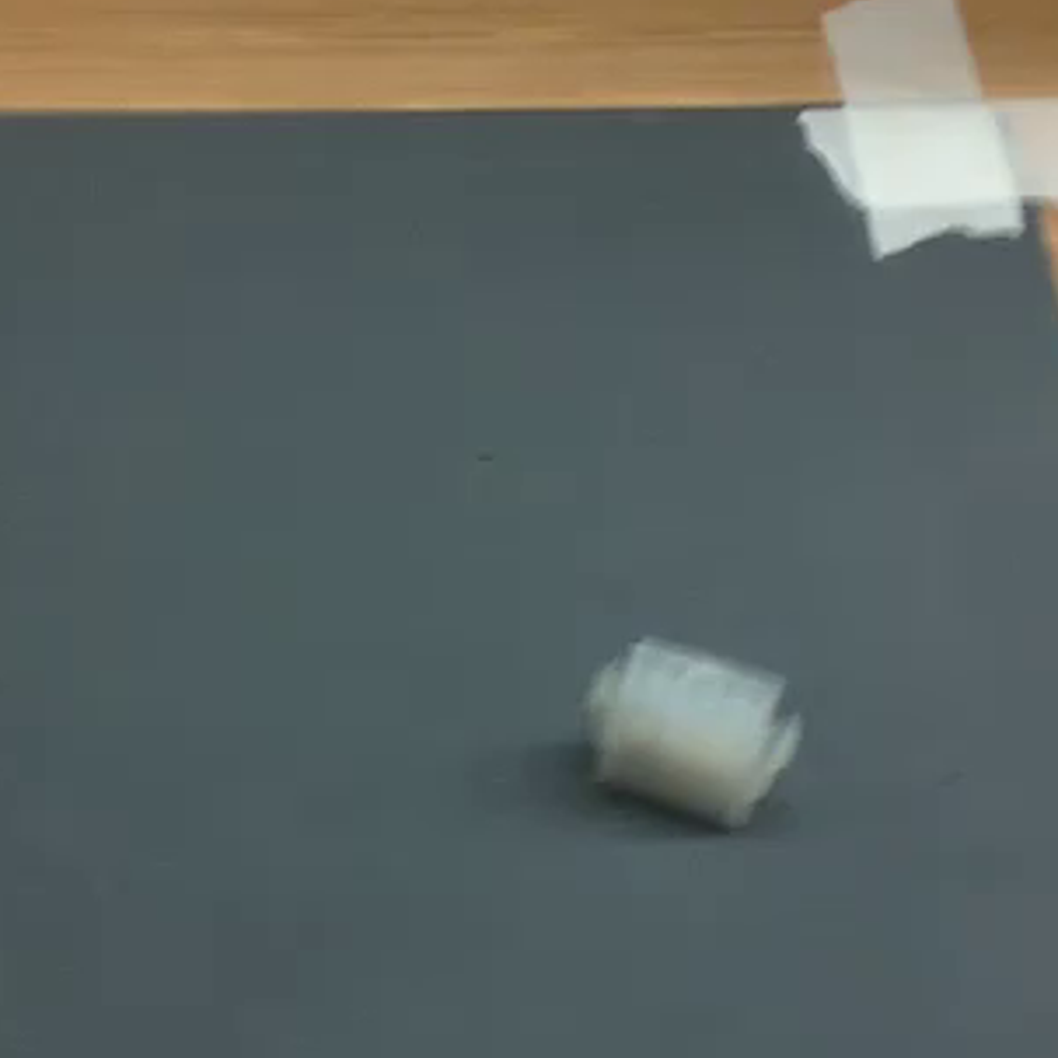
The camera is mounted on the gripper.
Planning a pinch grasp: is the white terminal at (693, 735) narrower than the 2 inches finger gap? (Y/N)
Y.

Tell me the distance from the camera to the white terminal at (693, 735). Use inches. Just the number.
12.4

